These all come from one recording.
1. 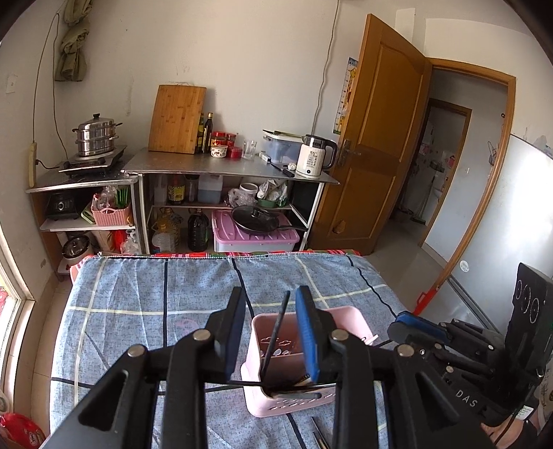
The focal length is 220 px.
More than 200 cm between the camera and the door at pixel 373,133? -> no
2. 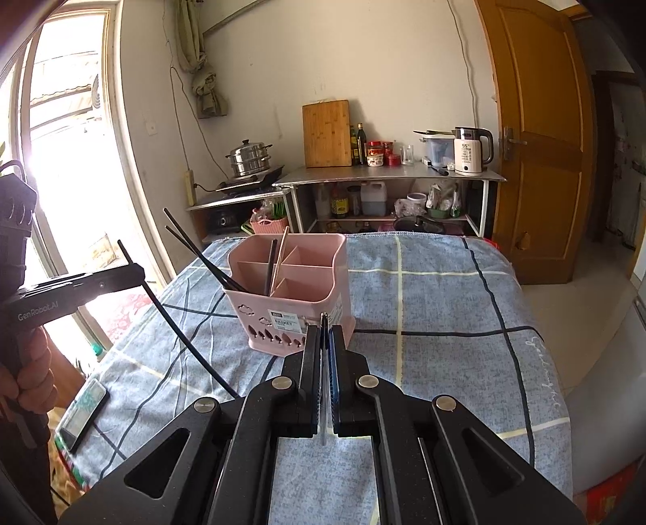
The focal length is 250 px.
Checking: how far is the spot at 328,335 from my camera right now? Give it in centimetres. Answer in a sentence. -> Along the camera's viewing axis, the spot at 328,335 is 11.6 cm out.
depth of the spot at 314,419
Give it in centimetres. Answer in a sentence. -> Relative to the camera, the spot at 314,419 sits at a depth of 6.8 cm.
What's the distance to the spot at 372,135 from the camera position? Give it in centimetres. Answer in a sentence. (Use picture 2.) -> The camera is separated from the spot at 372,135 by 138.5 cm.
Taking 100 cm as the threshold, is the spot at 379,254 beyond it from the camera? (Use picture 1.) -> yes
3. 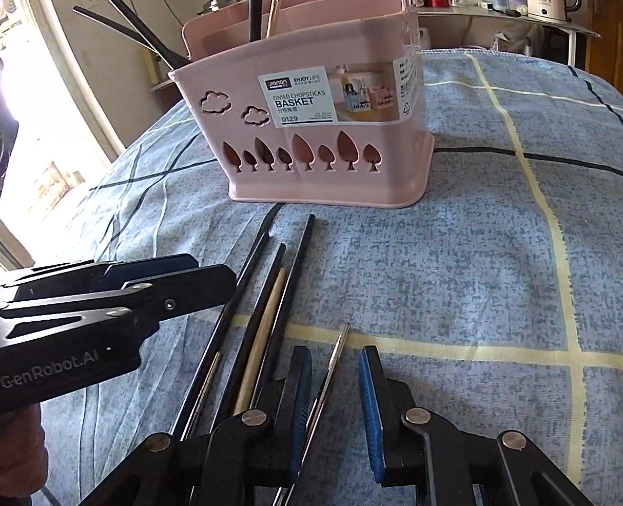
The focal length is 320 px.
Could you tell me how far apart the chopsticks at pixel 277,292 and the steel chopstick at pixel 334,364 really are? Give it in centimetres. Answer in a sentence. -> As the crow flies, the chopsticks at pixel 277,292 to the steel chopstick at pixel 334,364 is 4.8 cm.
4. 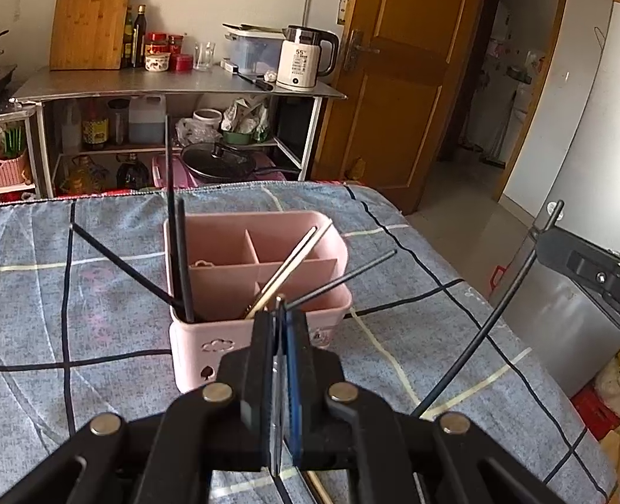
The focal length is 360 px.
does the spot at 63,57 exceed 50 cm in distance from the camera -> yes
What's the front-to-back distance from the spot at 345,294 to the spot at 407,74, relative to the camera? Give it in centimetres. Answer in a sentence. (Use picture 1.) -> Relative to the spot at 345,294, the spot at 407,74 is further back by 65.3 cm.
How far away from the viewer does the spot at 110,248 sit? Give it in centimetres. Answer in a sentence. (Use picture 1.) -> The spot at 110,248 appears at a camera distance of 117.8 cm.
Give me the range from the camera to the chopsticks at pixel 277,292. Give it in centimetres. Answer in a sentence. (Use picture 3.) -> The camera is separated from the chopsticks at pixel 277,292 by 15.7 cm.
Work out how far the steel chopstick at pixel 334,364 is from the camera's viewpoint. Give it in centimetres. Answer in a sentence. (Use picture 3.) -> As far as I can tell, the steel chopstick at pixel 334,364 is 12.6 cm from the camera.
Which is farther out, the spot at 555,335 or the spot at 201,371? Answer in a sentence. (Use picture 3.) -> Between the spot at 555,335 and the spot at 201,371, the object deeper in the scene is the spot at 201,371.
